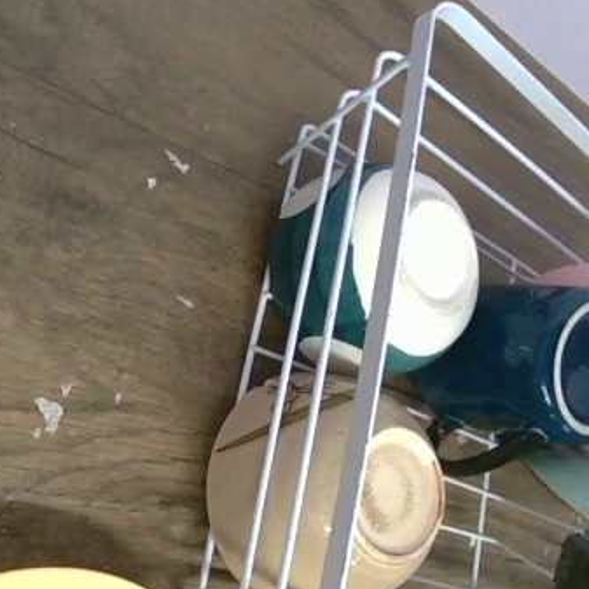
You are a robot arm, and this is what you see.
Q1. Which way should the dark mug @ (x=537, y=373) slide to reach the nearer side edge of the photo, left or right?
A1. Right.

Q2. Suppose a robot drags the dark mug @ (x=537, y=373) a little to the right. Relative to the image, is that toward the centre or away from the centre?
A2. Away from the centre.

